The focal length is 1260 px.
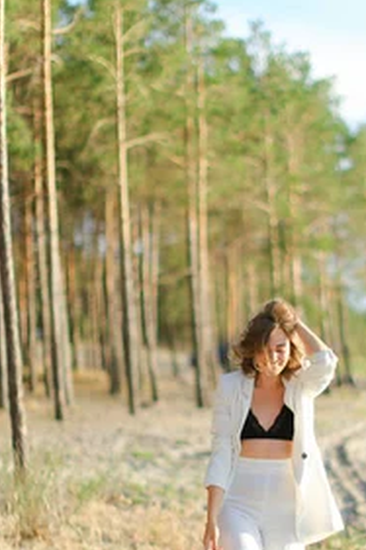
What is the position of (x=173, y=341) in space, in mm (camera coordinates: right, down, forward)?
(-543, 3690, 70008)

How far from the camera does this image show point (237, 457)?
7094 millimetres

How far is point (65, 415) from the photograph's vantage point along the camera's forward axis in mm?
29302

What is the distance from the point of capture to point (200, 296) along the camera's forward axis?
115 ft

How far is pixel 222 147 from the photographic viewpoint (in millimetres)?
40094

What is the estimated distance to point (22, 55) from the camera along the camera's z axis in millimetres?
30219

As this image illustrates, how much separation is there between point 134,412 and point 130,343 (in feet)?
6.00

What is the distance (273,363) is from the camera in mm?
7053

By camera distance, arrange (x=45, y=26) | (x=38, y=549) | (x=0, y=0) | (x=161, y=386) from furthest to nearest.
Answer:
(x=161, y=386) → (x=45, y=26) → (x=0, y=0) → (x=38, y=549)

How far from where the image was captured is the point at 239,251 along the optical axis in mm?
54534

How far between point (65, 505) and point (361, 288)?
41646 mm

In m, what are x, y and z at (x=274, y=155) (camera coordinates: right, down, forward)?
(3.24, -4.18, 44.69)

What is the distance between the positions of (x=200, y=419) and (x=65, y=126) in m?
9.08

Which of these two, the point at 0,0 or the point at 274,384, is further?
the point at 0,0

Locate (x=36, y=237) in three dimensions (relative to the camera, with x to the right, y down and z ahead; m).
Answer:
(-4.00, -1.00, 34.87)

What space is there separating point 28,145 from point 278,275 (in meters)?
20.3

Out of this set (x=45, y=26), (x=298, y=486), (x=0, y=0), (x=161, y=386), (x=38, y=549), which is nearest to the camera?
(x=298, y=486)

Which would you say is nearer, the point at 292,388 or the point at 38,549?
the point at 292,388

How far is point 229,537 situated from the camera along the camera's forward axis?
272 inches

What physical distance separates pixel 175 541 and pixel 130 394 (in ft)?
61.0

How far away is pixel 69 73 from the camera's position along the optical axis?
3321 cm

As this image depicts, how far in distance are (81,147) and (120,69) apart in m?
5.08

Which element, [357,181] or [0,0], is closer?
[0,0]
